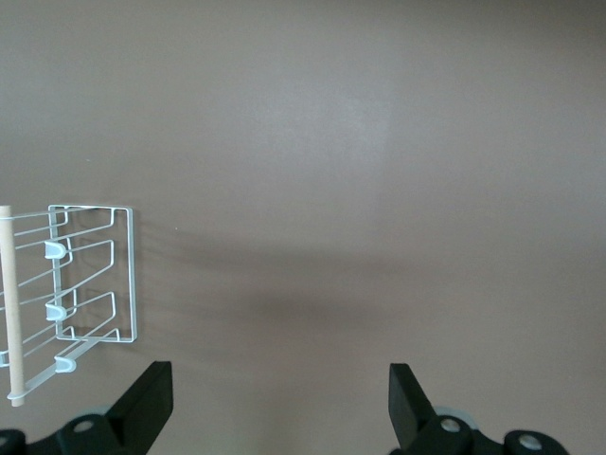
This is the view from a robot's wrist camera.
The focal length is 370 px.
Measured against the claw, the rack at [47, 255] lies left.
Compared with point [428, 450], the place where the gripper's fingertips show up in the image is higher.
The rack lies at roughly 45 cm from the camera.
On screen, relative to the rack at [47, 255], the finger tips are lower.
